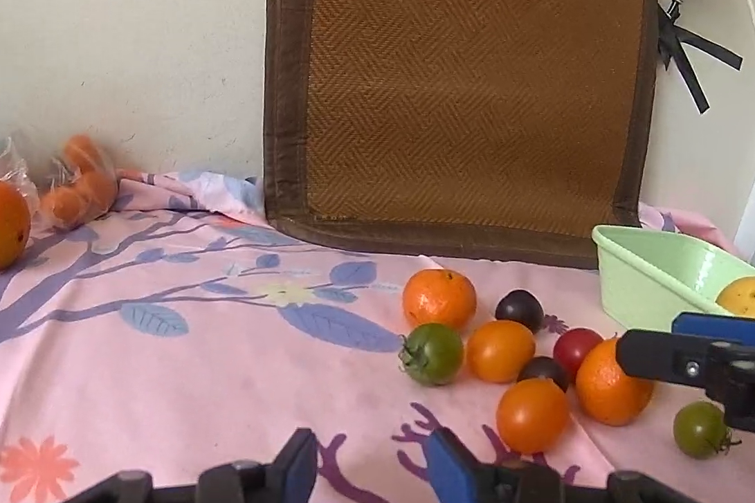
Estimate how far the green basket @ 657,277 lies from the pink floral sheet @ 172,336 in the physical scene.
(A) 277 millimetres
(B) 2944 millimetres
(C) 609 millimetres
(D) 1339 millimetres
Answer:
(A)
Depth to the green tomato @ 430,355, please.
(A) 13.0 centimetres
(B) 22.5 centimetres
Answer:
(B)
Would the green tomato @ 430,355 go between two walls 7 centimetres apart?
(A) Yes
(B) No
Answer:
(A)
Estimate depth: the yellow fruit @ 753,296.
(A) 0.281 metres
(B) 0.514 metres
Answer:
(A)
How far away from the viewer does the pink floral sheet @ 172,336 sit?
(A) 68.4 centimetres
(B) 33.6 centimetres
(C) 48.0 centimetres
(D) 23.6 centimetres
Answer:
(D)
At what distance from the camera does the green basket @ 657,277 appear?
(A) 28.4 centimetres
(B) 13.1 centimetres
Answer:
(A)
